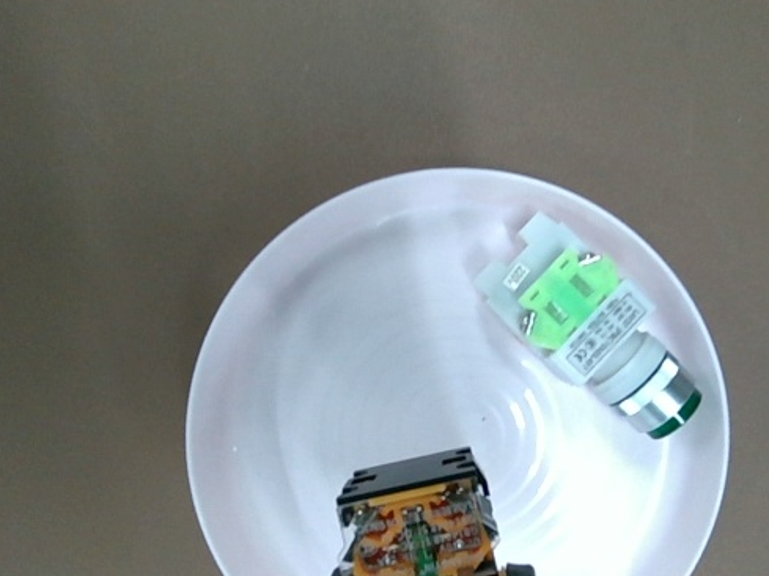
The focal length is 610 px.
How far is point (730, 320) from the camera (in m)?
0.225
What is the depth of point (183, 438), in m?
0.220
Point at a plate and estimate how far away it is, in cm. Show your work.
Location: (354, 351)
Edges: (191, 387), (729, 424)
Apparent size = sqrt((729 - 191)**2 + (424 - 387)**2) = 539 px
True size ~ 18.1 cm
Depth = focal length * true size / apparent size = 610 * 18.1 / 539 = 20.5 cm
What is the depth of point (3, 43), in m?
0.207
